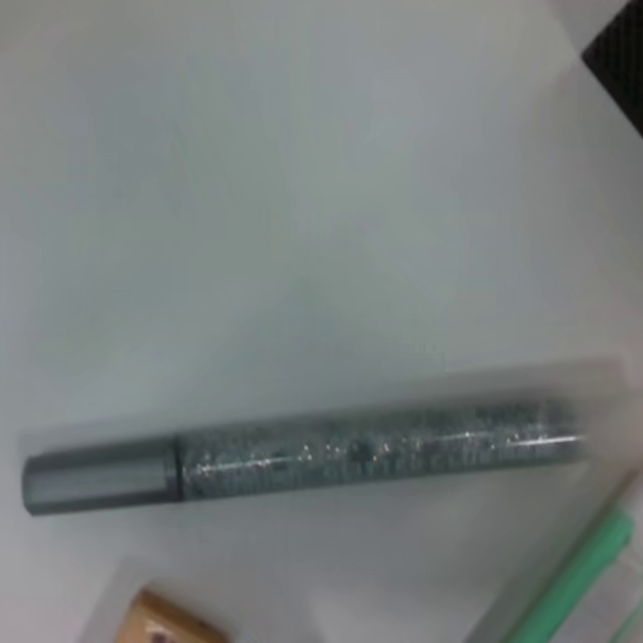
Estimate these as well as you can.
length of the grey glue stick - 11 cm
